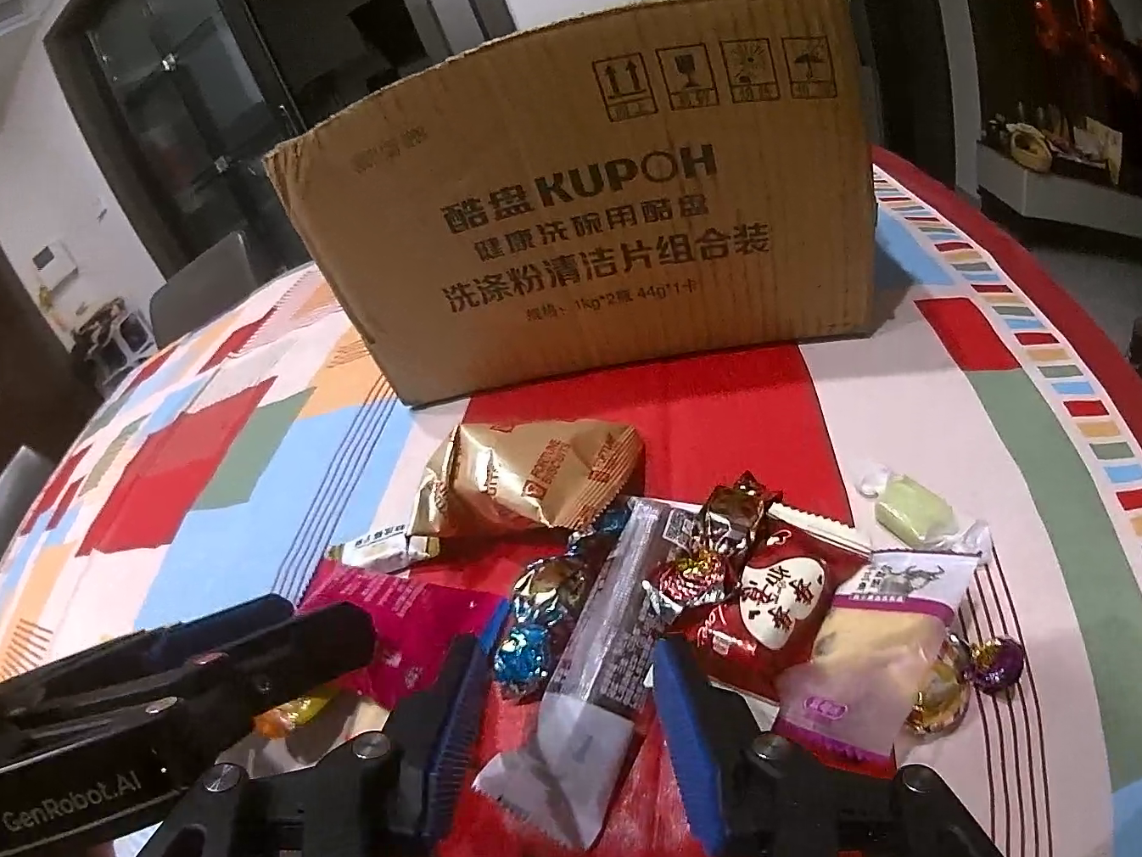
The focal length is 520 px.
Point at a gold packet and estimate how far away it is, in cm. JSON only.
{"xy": [530, 474], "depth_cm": 15.2}
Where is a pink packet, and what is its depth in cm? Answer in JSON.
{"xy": [417, 616], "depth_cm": 15.1}
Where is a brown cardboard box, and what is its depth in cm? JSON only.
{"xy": [653, 179], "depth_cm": 15.8}
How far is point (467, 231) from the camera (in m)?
0.180
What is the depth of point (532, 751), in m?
0.120
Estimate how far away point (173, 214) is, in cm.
133.5
